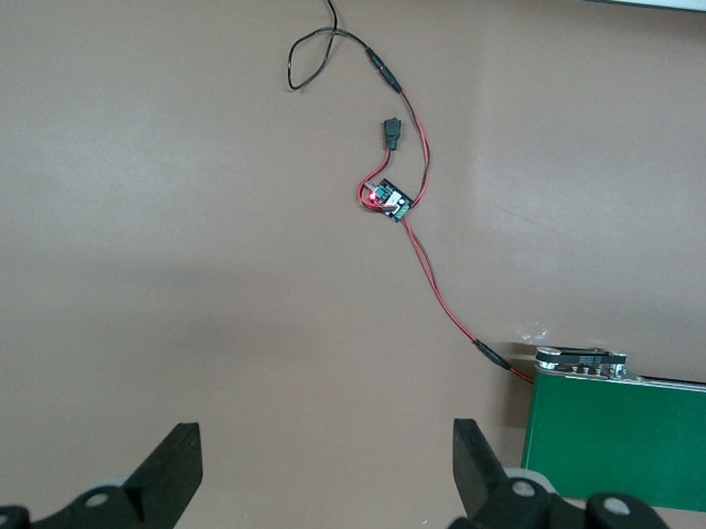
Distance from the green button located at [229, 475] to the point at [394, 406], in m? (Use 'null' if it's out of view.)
null
What distance is there between the point at [671, 64] and the small circuit board located at [387, 200], in m? (Use 'null' if it's out of view.)
0.39
